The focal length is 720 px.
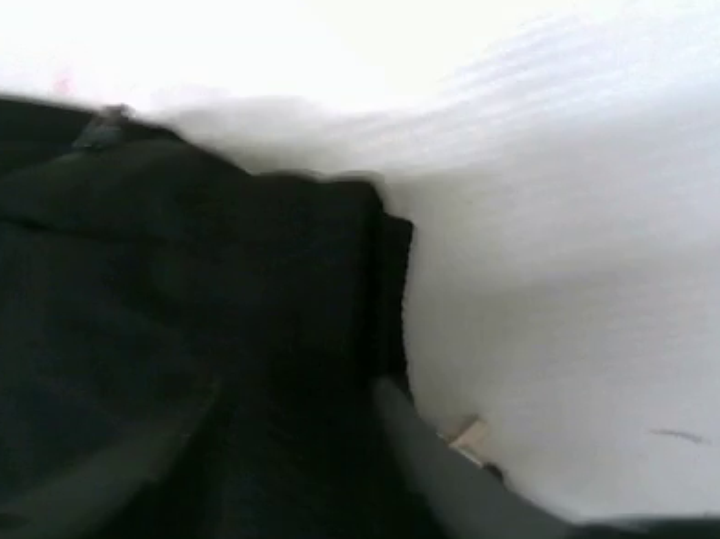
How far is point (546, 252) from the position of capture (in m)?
0.214

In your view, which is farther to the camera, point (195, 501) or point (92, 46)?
point (92, 46)

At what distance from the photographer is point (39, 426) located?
0.664ft

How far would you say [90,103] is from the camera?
8.79 inches

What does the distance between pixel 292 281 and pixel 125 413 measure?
0.062m

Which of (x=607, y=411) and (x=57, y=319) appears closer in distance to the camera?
(x=57, y=319)

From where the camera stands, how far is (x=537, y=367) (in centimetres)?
22.8

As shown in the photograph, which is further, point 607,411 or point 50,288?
point 607,411

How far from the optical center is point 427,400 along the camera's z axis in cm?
23.9

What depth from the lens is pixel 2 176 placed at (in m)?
0.210

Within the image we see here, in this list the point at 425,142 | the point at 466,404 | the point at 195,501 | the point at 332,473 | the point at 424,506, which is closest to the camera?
the point at 424,506

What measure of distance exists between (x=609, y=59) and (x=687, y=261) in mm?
61

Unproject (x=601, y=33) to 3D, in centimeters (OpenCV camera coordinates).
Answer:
(6.2, -6.0, 19.1)

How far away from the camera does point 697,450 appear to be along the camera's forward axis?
0.746 feet

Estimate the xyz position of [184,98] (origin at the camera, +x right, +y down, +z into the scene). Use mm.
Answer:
(-53, -52, 217)

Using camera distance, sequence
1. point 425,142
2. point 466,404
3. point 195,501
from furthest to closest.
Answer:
point 466,404
point 425,142
point 195,501

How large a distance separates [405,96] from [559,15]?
45 mm

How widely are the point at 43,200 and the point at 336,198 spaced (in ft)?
0.276

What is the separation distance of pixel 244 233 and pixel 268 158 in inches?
1.54

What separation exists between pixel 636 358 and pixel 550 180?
6.2cm

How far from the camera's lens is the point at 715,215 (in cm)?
20.2

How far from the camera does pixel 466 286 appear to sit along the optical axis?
0.730 ft

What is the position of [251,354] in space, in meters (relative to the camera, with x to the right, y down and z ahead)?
(-0.028, 0.022, 0.186)
